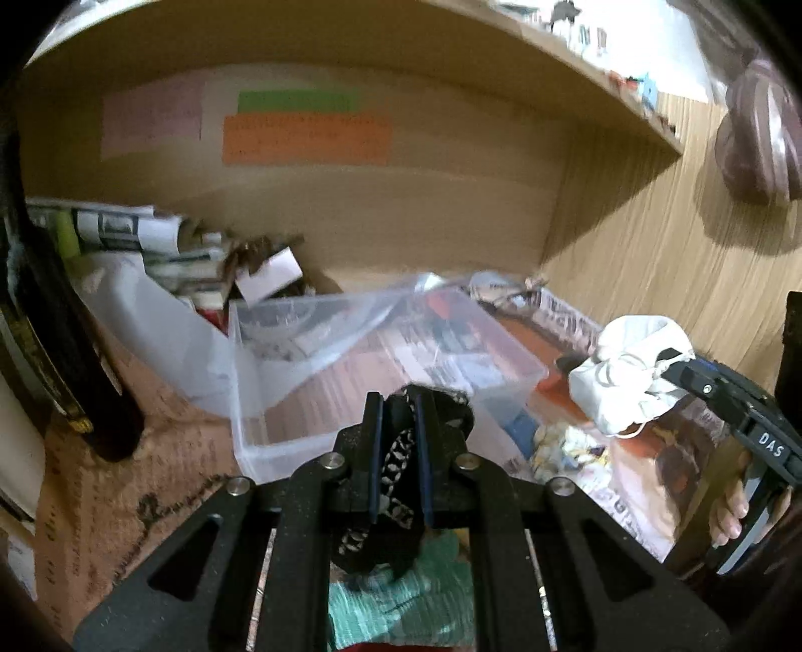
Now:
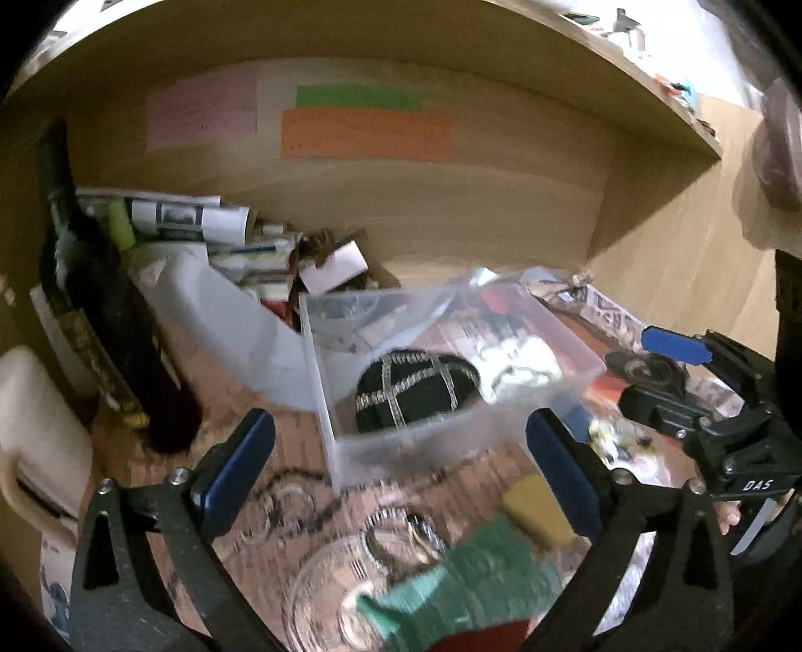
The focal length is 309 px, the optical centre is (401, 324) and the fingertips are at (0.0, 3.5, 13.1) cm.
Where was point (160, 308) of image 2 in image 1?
[100, 316]
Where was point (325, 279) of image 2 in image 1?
[260, 286]
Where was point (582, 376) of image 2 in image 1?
[525, 382]
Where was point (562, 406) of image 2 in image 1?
[504, 413]
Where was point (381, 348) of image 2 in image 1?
[317, 355]
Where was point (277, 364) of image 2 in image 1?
[213, 372]
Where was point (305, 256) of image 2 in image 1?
[243, 263]
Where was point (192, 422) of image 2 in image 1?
[134, 429]
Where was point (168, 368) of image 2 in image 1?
[109, 375]
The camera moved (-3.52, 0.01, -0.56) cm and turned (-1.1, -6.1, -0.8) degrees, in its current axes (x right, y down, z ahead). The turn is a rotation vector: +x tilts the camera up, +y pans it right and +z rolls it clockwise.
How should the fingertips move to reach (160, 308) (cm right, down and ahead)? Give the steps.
Same point in image 1: (100, 316)
Lens distortion: too large to triangulate
Estimated depth ≈ 18.4 cm
Right of the camera ≈ -18.5 cm
Down from the camera ≈ -1.3 cm
Offset = (right, down, depth) - fingertips = (-18.5, -1.3, 18.4) - (0.0, 3.5, 13.1) = (-18.5, -4.8, 5.3) cm
Between the fingers? no
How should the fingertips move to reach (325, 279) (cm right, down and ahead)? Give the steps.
Same point in image 1: (260, 286)
Lens distortion: too large to triangulate
Estimated depth ≈ 32.8 cm
Right of the camera ≈ -8.3 cm
Down from the camera ≈ -5.0 cm
Offset = (right, down, depth) - fingertips = (-8.3, -5.0, 32.8) - (0.0, 3.5, 13.1) = (-8.3, -8.5, 19.7) cm
Between the fingers? no
